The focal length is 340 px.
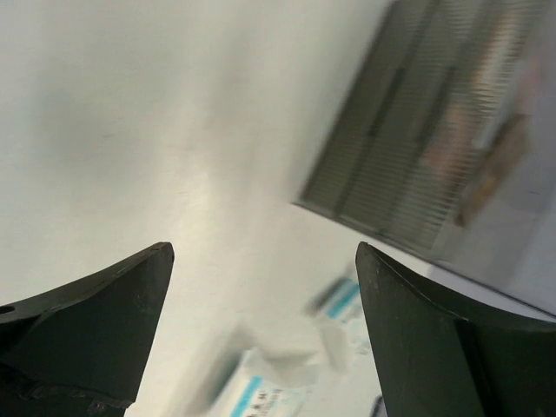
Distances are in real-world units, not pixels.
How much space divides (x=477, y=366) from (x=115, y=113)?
24.9cm

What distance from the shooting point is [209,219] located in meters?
0.305

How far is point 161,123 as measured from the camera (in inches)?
10.06

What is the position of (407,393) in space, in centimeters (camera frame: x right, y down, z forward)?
(3.6, 5.0, 9.4)

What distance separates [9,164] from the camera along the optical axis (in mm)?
208

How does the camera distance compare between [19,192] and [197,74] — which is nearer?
[19,192]

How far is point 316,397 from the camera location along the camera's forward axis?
1.642ft

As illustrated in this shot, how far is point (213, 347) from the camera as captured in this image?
0.352 m

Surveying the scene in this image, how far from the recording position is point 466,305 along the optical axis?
8.3cm

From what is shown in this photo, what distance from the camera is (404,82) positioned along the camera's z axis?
327mm

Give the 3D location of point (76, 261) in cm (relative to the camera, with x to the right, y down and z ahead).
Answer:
(-14.8, 3.5, 24.7)

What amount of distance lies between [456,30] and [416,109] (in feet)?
0.277

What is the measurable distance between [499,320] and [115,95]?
24.9 cm

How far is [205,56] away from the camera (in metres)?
0.260

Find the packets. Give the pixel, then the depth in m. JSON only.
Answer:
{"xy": [261, 392], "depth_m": 0.358}

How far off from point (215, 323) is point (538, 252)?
337 mm

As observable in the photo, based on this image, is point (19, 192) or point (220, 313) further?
point (220, 313)

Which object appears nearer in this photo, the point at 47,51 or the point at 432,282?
the point at 432,282
